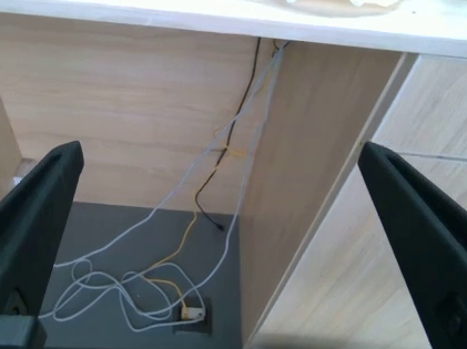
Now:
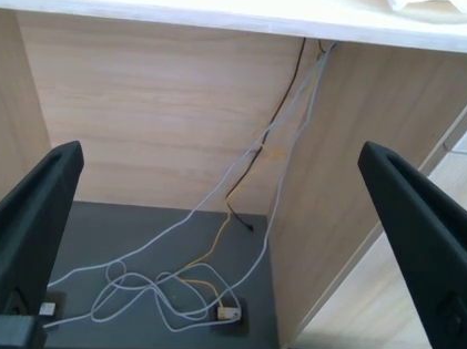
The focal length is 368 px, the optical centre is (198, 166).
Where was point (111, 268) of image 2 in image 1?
[77, 267]
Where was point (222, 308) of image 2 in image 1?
[185, 308]
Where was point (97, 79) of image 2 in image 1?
[56, 76]
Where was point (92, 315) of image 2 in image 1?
[54, 314]
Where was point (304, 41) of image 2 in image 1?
[259, 39]
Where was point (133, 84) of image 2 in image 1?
[93, 82]
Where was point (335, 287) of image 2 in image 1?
[282, 287]
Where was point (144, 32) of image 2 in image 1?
[99, 29]
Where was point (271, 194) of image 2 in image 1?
[240, 193]
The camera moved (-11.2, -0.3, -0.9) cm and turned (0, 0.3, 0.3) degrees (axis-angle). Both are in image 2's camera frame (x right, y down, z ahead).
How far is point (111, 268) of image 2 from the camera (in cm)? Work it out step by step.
Match in image 1: (77, 267)
Lens distortion: small
Corrected for the turn = (77, 267) rotated by (0, -0.3, -0.3) degrees = (75, 268)
Shift in x = 75 - 111 = -36 px
Pixels from centre = 75 - 198 = -123 px
Depth = (focal length * move right - pixels from centre * move ahead) / shift = (368 * (-11.2) - (-123) * (-0.9)) / (-36) = (-4121.6 - 110.7) / (-36) = -4232.3 / (-36) = 117.6 cm
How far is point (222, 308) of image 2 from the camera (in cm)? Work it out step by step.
Match in image 1: (185, 308)
Lens distortion: small
Corrected for the turn = (185, 308) rotated by (0, -0.3, -0.3) degrees = (184, 308)
Shift in x = 184 - 222 = -38 px
Pixels from centre = 184 - 198 = -14 px
Depth = (focal length * move right - pixels from centre * move ahead) / shift = (368 * (-11.2) - (-14) * (-0.9)) / (-38) = (-4121.6 - 12.6) / (-38) = -4134.2 / (-38) = 108.8 cm
